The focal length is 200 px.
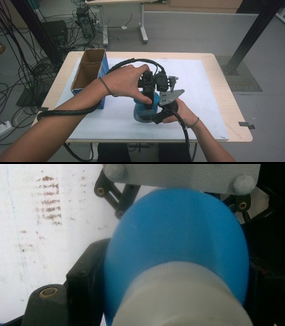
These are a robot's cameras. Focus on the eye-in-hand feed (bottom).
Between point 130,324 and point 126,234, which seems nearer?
point 130,324

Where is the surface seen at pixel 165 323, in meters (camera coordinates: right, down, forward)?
(0.005, 0.019, 0.048)

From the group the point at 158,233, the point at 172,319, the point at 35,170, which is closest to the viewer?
the point at 172,319

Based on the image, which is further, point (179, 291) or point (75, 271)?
point (75, 271)

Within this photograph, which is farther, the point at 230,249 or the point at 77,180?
the point at 77,180

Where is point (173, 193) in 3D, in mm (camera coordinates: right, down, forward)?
(12, -21, 80)

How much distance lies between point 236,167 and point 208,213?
50 millimetres

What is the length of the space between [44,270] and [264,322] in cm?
32.9

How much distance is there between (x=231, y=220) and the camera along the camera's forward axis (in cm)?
8.1

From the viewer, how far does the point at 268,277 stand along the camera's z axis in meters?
0.072

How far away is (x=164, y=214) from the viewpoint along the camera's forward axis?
7.7 centimetres

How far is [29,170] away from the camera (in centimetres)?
30.4

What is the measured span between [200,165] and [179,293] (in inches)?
3.01

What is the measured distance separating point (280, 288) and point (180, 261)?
0.129ft

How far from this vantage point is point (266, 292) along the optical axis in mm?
73

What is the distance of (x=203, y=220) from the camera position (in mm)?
76

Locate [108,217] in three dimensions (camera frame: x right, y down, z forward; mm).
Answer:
(-55, -44, 321)

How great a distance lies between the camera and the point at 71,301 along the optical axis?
0.074m

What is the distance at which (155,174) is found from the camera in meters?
0.116

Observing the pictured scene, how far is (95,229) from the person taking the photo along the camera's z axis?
32.4 centimetres

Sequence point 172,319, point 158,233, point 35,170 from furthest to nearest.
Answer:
1. point 35,170
2. point 158,233
3. point 172,319
